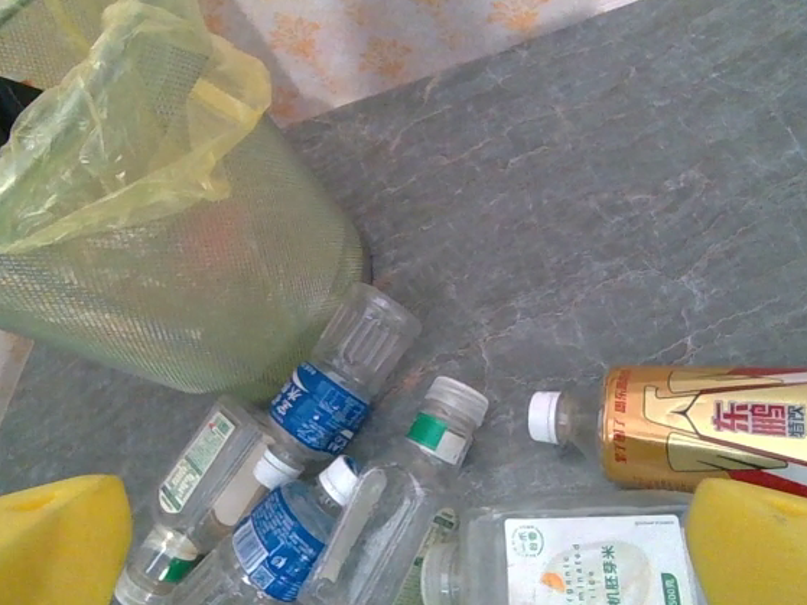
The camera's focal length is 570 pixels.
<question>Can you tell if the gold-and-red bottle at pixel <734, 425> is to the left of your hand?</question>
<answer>Nope.</answer>
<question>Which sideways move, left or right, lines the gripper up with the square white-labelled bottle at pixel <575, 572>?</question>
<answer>right</answer>
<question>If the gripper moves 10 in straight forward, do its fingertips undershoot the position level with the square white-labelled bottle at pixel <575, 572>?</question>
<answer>Nope.</answer>
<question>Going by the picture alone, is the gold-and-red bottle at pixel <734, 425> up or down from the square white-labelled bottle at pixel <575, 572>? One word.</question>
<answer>up</answer>
